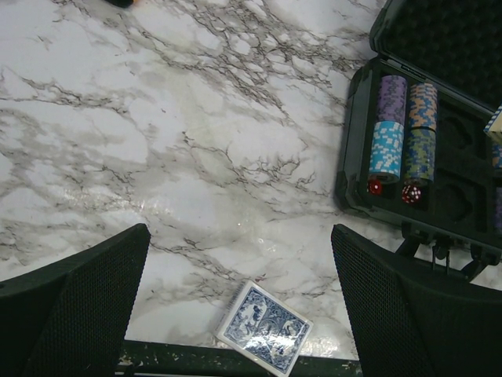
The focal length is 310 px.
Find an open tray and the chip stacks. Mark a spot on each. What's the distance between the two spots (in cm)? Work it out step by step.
Open tray: at (463, 165), depth: about 41.7 cm
Chip stacks: at (390, 129), depth: about 36.6 cm
Offset in the image plane: about 13.0 cm
Depth offset = 41.7 - 36.6 = 5.1 cm
Total distance = sqrt(offset in the image plane^2 + depth offset^2) = sqrt(13.0^2 + 5.1^2) = 14.0 cm
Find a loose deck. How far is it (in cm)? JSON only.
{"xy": [264, 327], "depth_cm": 31.8}
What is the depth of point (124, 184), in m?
0.317
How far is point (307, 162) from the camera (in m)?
0.396
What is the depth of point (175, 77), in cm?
35.9
